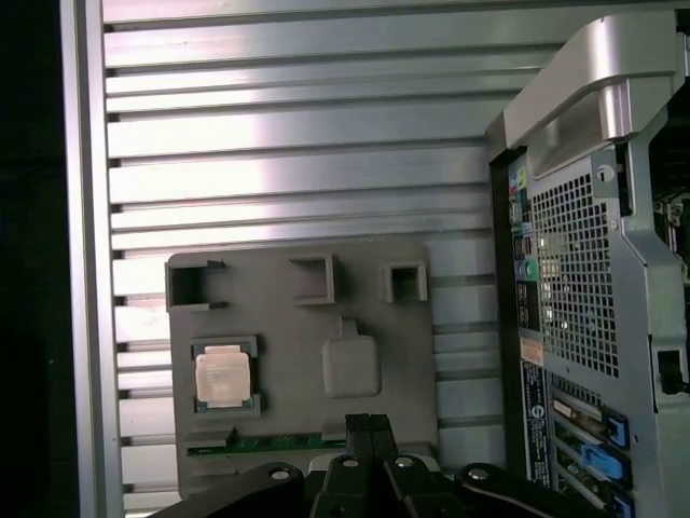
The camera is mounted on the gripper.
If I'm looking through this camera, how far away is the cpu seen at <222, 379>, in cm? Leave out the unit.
34.1
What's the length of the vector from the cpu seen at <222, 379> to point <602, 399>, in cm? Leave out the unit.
26.3
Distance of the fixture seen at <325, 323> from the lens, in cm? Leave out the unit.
35.8
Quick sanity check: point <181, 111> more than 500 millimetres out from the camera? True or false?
False
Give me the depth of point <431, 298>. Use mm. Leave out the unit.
364
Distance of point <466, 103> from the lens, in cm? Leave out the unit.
36.9
